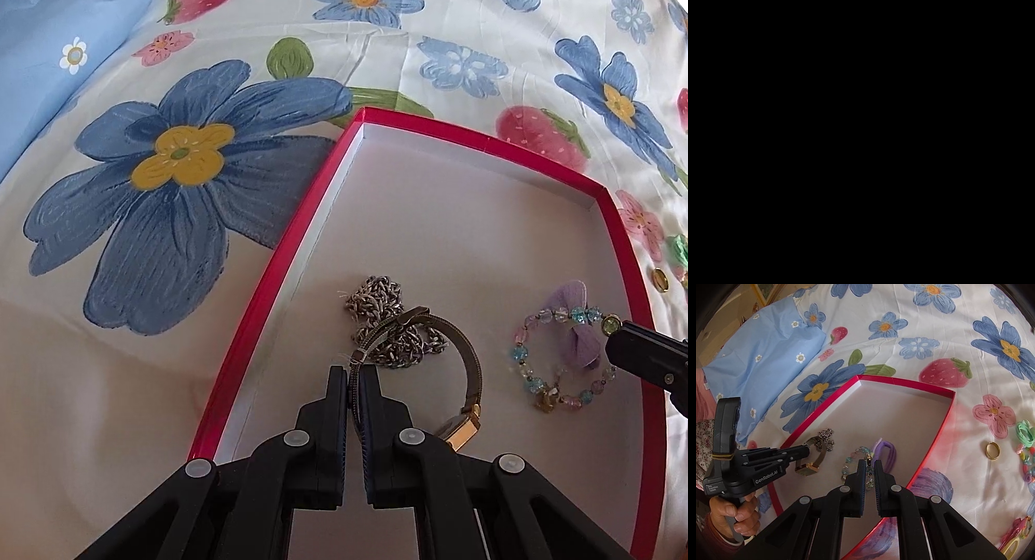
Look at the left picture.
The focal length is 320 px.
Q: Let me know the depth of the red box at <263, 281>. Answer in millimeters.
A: 128 millimeters
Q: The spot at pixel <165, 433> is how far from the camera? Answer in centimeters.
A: 11.0 centimeters
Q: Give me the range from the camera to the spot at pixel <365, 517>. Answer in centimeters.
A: 10.0 centimeters
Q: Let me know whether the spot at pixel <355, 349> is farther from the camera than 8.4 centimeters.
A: yes
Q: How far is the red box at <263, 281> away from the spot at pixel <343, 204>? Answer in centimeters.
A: 8.3 centimeters
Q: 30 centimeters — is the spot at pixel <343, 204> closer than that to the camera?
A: yes
